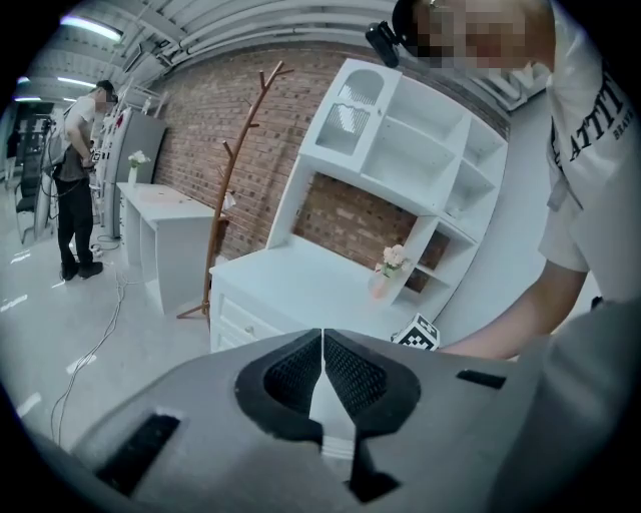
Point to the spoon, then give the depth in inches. I can't answer that: there isn't a spoon in the photo.
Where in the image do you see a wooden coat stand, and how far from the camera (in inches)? (216, 213), 26.7 inches
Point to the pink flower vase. (386, 274)
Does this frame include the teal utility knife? no
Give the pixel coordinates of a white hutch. (400, 149)
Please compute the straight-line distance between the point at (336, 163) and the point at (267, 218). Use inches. ~26.1 inches
